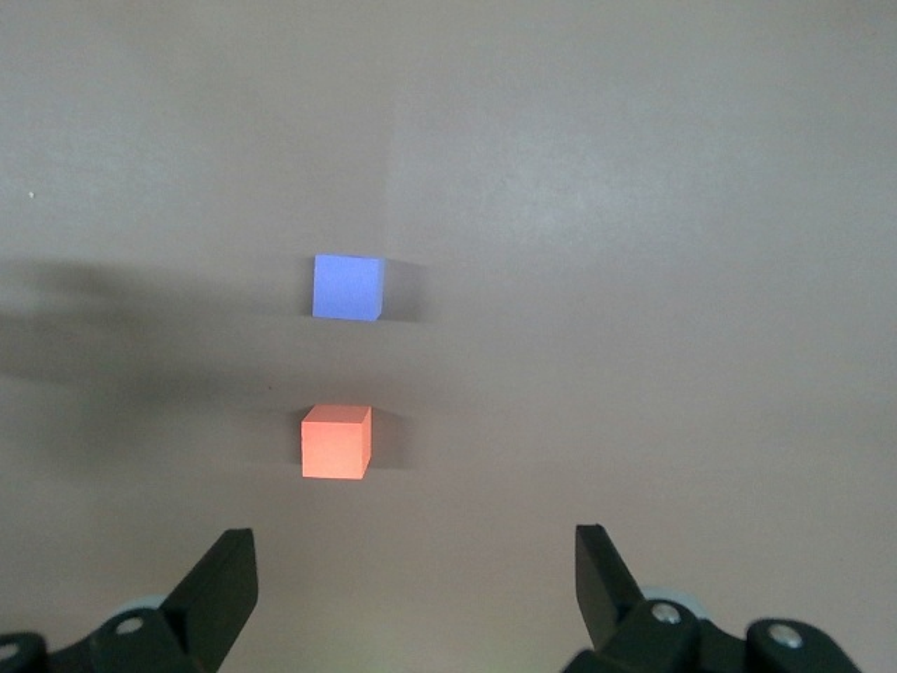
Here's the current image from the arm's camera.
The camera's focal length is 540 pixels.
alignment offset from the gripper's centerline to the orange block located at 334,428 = left 10.4 cm, down 7.4 cm
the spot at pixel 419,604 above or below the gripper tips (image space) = below
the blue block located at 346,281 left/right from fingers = left 8.5 cm
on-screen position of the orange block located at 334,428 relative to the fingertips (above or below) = above
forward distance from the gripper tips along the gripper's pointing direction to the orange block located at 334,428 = 37.7 cm
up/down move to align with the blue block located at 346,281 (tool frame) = up 7.3 cm
